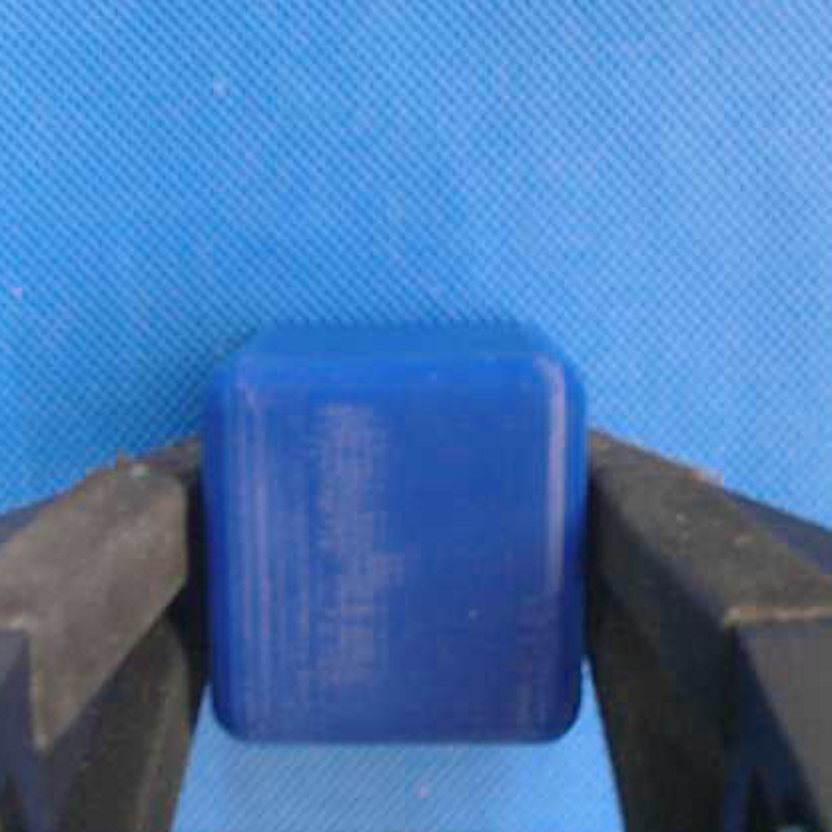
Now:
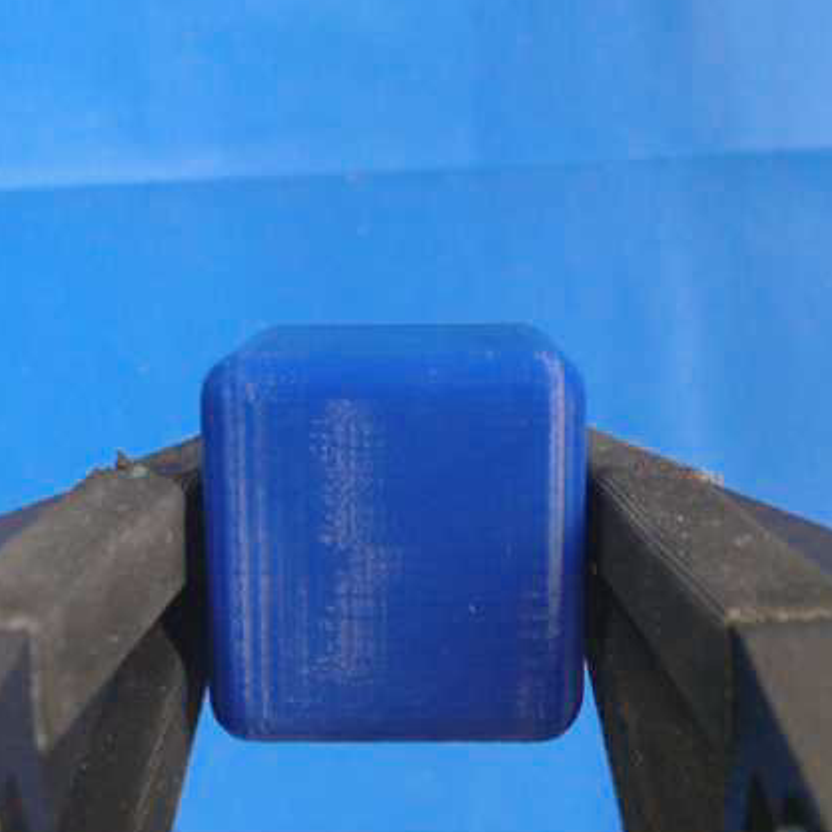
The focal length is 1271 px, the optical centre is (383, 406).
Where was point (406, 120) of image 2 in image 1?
out of view
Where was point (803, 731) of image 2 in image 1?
on the gripper
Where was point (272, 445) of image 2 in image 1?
moved
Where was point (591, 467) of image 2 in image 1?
on the gripper
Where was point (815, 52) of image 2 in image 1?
out of view
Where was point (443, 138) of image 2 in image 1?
out of view
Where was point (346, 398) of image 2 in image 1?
moved
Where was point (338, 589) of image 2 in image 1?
moved
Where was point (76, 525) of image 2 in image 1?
on the gripper
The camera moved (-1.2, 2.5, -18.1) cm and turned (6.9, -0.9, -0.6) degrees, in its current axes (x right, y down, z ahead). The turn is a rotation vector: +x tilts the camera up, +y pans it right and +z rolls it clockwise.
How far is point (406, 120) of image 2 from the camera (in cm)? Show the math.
Match in image 1: out of view, so can't triangulate
Depth by eye ≈ 34.1 cm
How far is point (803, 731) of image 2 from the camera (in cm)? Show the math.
Match in image 1: it moves with the camera, so can't triangulate
Depth by eye ≈ 8.7 cm
